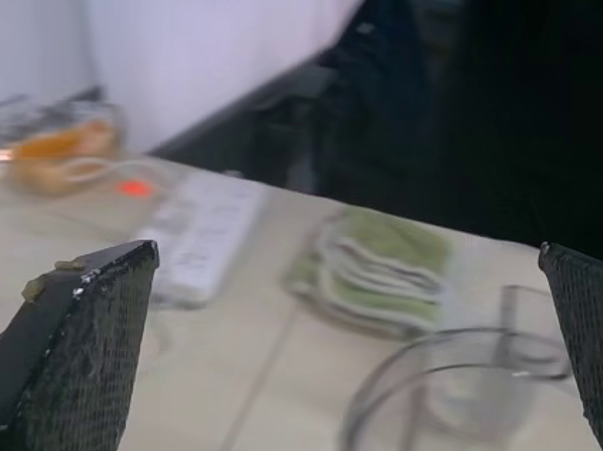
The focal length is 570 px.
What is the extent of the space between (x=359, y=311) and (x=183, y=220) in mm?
192

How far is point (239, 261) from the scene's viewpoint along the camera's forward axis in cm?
52.7

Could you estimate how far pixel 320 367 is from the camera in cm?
43.4

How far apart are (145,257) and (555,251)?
0.076m

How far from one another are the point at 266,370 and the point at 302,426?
0.181 feet

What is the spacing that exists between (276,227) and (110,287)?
19.50 inches

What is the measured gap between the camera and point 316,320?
1.558ft

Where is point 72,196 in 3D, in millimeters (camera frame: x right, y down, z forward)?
(-246, -32, 599)

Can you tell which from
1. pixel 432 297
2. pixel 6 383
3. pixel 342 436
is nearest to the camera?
pixel 6 383

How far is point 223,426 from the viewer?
1.271 feet

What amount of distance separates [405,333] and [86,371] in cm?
41.7

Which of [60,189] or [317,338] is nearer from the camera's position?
[317,338]

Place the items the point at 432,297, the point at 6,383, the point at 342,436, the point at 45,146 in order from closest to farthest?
the point at 6,383
the point at 342,436
the point at 432,297
the point at 45,146

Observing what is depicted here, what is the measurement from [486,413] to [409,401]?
56mm

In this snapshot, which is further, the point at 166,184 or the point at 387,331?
the point at 166,184

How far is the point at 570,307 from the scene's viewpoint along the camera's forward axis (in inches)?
3.78

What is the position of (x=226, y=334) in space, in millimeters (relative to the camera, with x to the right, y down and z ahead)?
(-61, 88, 456)

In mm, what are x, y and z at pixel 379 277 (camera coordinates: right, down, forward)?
(68, 46, 499)

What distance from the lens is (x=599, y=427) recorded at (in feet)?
0.287

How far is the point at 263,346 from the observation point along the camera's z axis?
0.449m

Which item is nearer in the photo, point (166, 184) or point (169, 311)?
point (169, 311)

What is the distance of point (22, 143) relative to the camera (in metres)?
0.590

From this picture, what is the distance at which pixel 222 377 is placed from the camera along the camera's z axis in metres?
0.422
